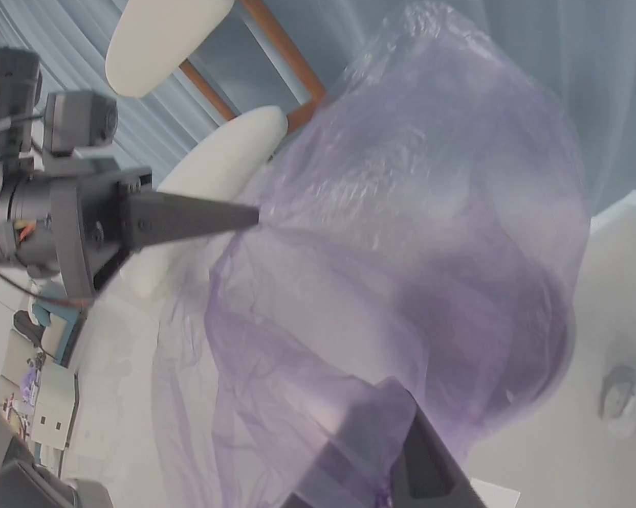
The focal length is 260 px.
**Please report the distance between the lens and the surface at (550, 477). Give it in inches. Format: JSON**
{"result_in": 9.1}

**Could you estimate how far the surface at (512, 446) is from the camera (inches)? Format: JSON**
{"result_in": 11.7}

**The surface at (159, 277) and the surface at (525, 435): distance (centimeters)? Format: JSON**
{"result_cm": 58.8}

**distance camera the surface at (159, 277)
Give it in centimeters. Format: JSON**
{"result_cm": 29.6}

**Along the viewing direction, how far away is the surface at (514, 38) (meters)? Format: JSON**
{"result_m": 0.246}

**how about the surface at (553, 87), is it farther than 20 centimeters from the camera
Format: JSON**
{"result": true}

